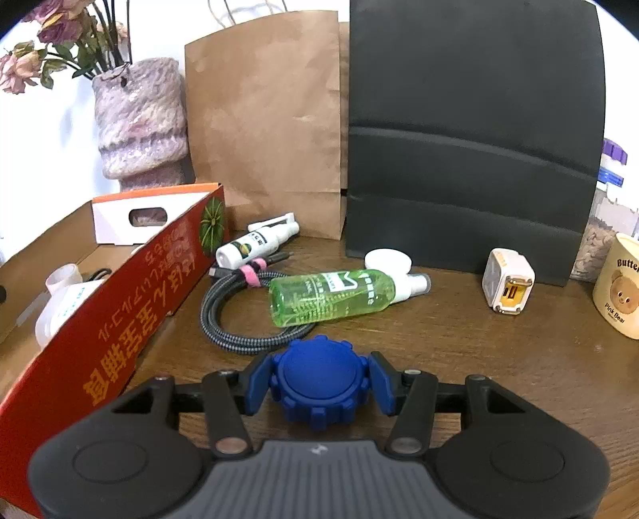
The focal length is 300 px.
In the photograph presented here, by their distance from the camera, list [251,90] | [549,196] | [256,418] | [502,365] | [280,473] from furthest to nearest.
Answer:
[251,90] → [549,196] → [502,365] → [256,418] → [280,473]

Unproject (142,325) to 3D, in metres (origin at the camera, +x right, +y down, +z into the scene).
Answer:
(-0.129, 0.027, 0.186)

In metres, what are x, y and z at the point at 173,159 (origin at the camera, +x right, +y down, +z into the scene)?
(-0.192, -0.168, 0.328)

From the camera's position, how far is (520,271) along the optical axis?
8.13 inches

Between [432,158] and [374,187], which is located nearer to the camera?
[432,158]

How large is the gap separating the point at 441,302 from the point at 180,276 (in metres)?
0.23

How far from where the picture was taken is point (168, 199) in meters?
0.31

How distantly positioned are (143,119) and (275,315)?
0.30 meters

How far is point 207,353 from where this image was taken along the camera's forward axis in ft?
0.65

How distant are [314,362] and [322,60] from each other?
0.30 meters

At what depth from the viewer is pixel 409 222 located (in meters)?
0.27

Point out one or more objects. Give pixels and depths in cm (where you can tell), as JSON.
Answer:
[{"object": "brown counter", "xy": [479, 359], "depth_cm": 18.7}, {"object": "blue knob", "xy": [319, 379], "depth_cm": 12.5}, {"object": "boxy white charger", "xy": [507, 286], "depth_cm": 21.2}, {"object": "grey braided cable", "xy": [211, 311]}, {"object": "green bottle", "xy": [335, 295], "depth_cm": 19.8}, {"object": "small white bottle", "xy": [255, 246], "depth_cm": 28.2}]

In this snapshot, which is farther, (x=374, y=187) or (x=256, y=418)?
(x=374, y=187)

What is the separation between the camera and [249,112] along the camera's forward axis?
0.949ft

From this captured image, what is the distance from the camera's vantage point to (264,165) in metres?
0.31

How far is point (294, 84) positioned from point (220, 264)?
0.21 m

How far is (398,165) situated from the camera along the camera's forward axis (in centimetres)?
24.5

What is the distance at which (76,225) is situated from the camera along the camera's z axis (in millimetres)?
303
